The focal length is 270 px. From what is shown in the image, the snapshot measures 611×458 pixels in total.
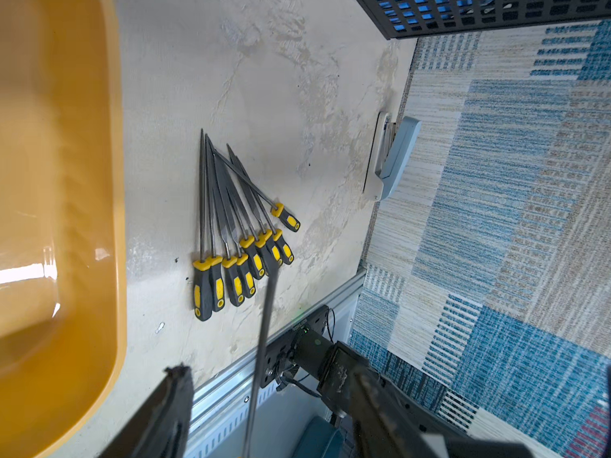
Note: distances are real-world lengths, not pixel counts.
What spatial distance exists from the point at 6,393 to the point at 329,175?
15.81 inches

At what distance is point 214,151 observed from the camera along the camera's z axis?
239mm

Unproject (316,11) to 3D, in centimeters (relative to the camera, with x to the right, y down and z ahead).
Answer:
(1.1, -22.8, 30.5)

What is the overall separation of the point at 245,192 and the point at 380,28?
33.3 centimetres

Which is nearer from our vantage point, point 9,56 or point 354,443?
point 354,443

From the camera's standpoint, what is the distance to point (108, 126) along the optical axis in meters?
0.113

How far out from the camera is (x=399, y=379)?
74.4 centimetres

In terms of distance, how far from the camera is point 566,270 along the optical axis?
0.547 m

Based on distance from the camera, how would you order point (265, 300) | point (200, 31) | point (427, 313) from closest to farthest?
point (200, 31), point (265, 300), point (427, 313)

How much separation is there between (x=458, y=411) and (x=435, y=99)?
66.7 cm

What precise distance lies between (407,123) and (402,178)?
0.196m

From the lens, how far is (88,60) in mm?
111

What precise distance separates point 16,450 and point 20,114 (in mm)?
166

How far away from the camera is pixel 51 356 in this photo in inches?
6.17

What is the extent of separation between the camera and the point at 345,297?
666 millimetres

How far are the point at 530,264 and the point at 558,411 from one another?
0.265 meters

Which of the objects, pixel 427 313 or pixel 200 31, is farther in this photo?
pixel 427 313

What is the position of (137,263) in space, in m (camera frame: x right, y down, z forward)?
(-0.140, 0.027, 0.211)

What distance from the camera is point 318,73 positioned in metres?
0.338

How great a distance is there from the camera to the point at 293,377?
20.23 inches

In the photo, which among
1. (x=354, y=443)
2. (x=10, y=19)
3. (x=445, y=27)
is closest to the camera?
(x=354, y=443)

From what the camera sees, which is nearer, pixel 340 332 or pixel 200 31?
pixel 200 31

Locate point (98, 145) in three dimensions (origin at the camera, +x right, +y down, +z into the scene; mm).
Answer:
(-101, -38, 120)
